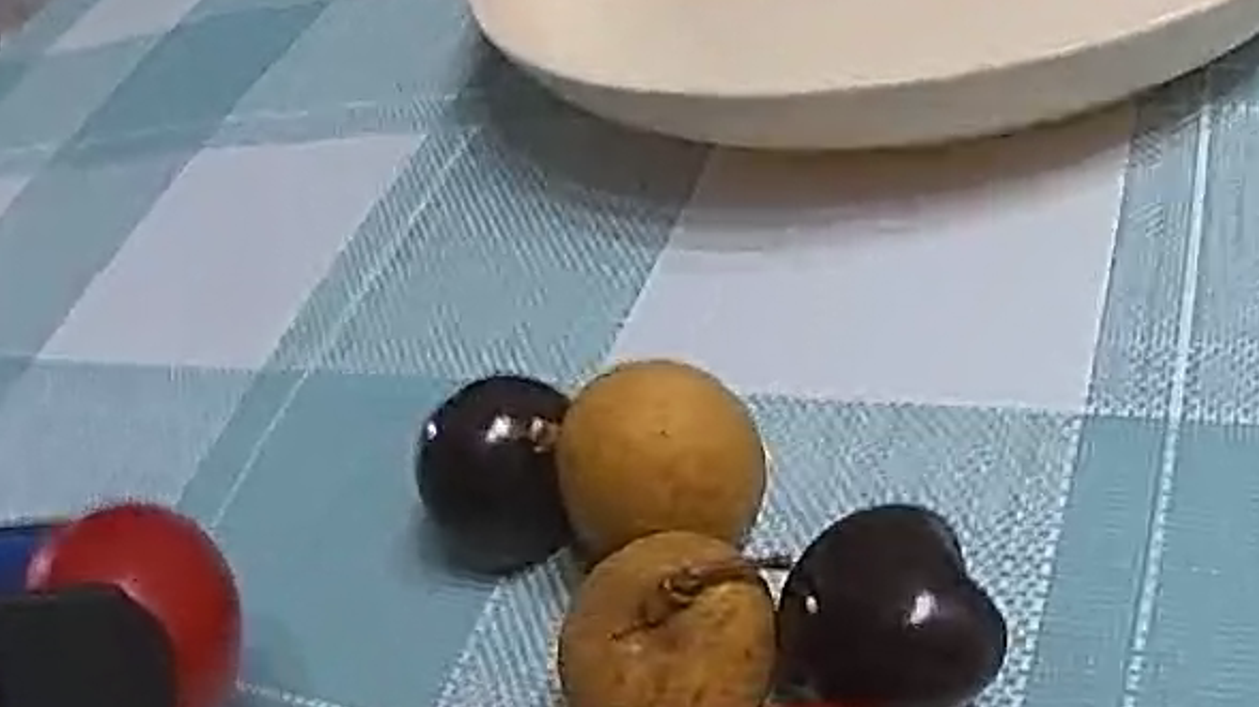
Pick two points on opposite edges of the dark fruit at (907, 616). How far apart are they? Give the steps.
Physical size ≈ 2.4 cm
Edge pixels: (781, 616), (1001, 616)
Apparent size = 1001 - 781 = 220 px
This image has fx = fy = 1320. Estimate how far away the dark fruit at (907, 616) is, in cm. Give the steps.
Distance from the camera = focal length · physical size / apparent size = 1320 · 2.4 / 220 = 14.4 cm
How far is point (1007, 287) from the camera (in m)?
0.193
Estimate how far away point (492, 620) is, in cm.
18.0
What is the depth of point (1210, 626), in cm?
14.6
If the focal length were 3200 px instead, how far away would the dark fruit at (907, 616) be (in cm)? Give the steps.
Distance from the camera = focal length · physical size / apparent size = 3200 · 2.4 / 220 = 34.9 cm
